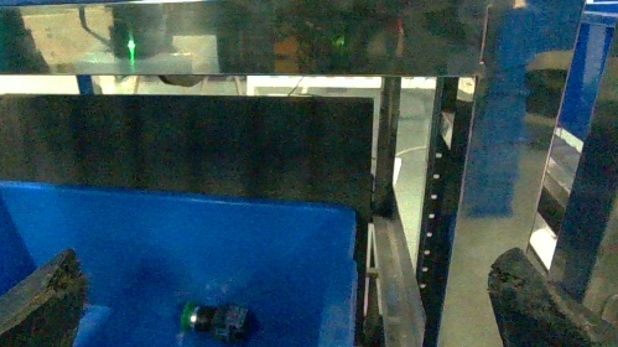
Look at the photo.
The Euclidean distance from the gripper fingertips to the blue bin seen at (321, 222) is 44.9 cm.
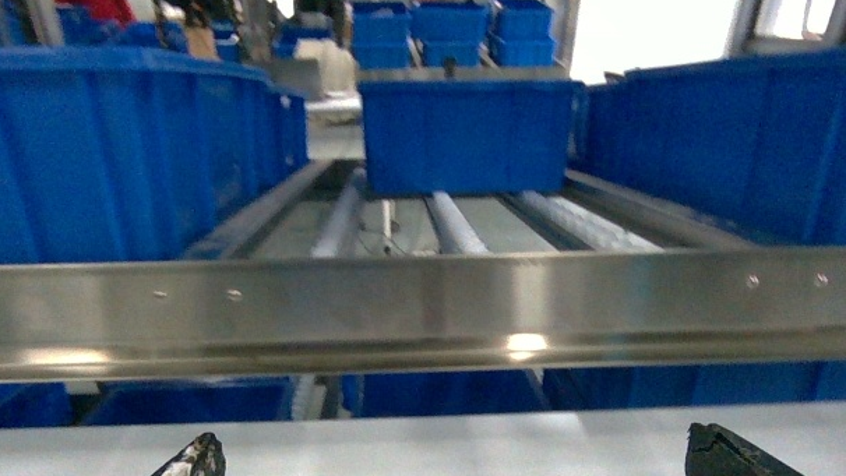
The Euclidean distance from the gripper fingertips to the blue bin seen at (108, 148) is 40.1 cm.
